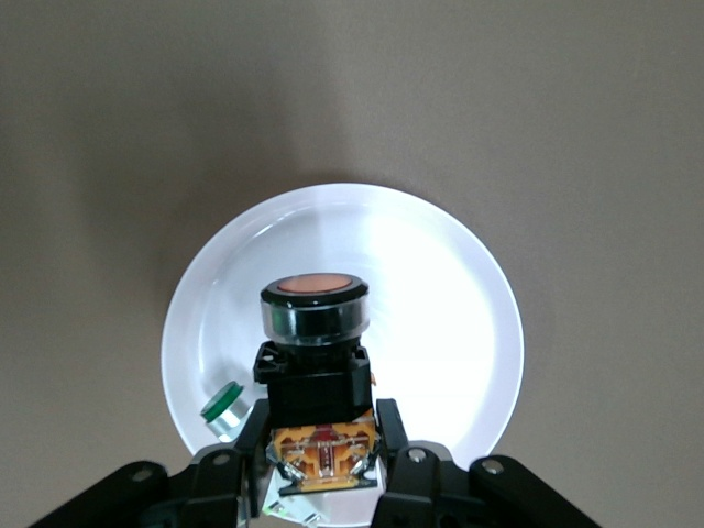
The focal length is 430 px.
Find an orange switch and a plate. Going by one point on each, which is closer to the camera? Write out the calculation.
Orange switch: pixel (315, 330), depth ~ 12.3 cm
Plate: pixel (463, 330), depth ~ 23.1 cm
Depths: 12.3 < 23.1
Closer to the camera: orange switch
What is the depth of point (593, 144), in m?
0.22
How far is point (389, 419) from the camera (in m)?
0.14
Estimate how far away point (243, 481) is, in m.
0.11
